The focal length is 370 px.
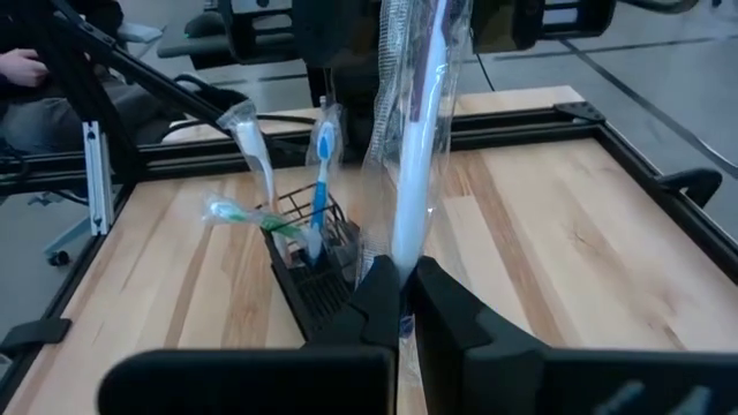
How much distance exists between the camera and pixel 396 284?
0.278 ft

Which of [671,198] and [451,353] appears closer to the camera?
[451,353]

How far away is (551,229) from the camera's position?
459mm

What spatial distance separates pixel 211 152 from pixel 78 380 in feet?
1.182

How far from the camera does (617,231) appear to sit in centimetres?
45.1

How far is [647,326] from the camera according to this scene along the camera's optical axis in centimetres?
36.0

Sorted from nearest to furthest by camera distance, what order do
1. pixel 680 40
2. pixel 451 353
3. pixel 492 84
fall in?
1. pixel 451 353
2. pixel 492 84
3. pixel 680 40

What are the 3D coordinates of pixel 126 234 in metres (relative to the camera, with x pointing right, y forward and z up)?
(-0.323, 0.494, -0.035)

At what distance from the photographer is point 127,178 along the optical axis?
567 mm

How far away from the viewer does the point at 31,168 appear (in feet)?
1.923

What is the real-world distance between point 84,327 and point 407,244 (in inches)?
17.47

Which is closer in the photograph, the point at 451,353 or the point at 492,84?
the point at 451,353

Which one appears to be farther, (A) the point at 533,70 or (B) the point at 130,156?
(A) the point at 533,70

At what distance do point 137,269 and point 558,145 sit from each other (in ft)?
2.034

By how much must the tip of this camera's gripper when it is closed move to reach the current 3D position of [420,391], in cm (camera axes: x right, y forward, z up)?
(3.5, 22.1, -14.4)

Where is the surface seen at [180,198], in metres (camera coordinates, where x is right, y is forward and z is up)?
(-0.276, 0.545, 0.014)

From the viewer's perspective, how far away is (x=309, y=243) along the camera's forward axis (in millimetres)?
397

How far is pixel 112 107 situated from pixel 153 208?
0.147 m

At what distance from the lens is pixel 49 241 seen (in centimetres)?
158.1

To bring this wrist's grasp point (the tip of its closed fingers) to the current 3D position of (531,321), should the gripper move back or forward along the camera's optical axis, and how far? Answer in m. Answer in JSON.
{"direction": "forward", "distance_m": 0.263}

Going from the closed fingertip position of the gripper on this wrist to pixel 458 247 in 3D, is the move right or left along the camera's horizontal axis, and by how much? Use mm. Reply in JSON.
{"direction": "right", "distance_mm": 96}

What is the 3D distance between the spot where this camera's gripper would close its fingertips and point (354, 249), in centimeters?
21.1

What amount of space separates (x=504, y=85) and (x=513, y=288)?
8.380 ft

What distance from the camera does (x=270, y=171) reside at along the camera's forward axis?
0.336 metres

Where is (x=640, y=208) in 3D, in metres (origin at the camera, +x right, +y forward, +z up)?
(0.350, 0.477, 0.000)

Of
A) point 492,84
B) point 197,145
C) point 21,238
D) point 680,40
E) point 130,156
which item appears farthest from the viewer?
point 680,40

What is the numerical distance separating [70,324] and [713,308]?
665mm
